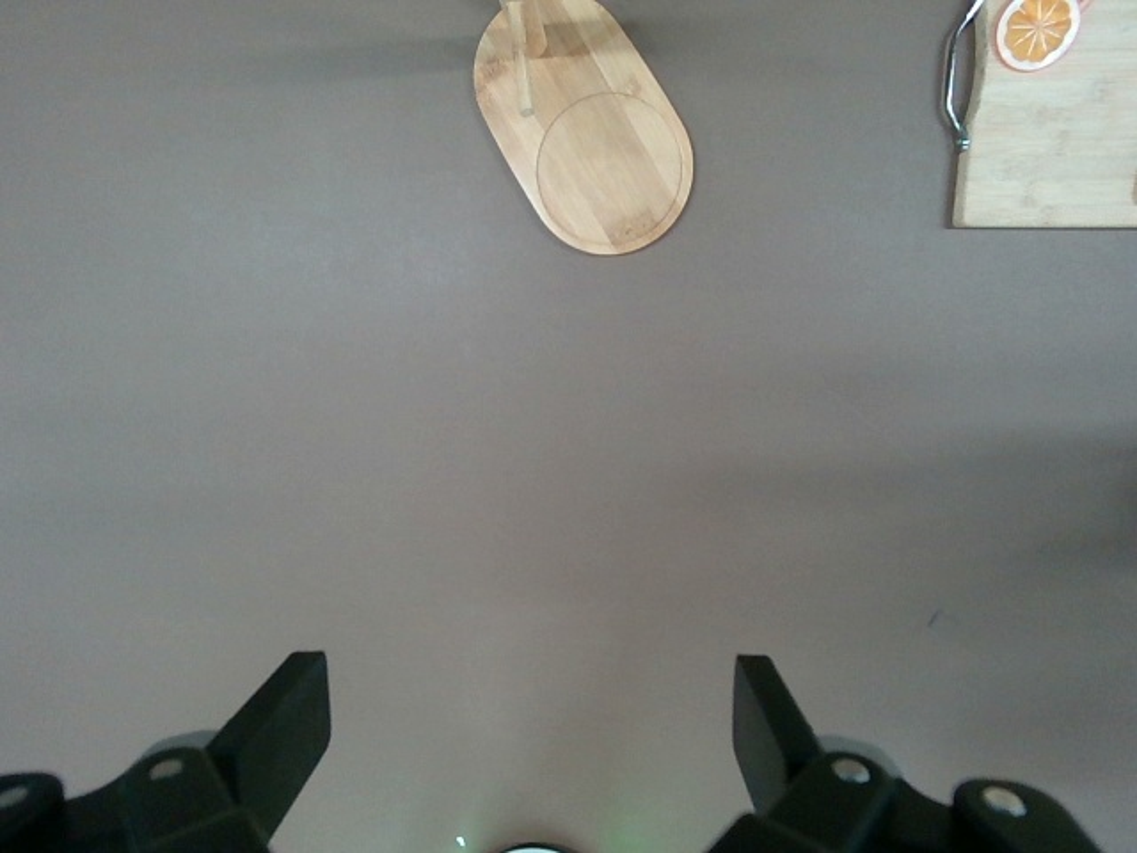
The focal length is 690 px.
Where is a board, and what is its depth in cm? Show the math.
Pixel: (597, 155)
Edges: (539, 50), (653, 241)
Apparent span = sqrt((653 - 539)^2 + (241 - 50)^2) = 222 px
Real span: about 17.7 cm
Depth = focal length * real span / apparent span = 690 * 17.7 / 222 = 55.0 cm
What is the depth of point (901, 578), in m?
0.631
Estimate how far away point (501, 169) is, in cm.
57.8
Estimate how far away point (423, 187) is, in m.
0.584
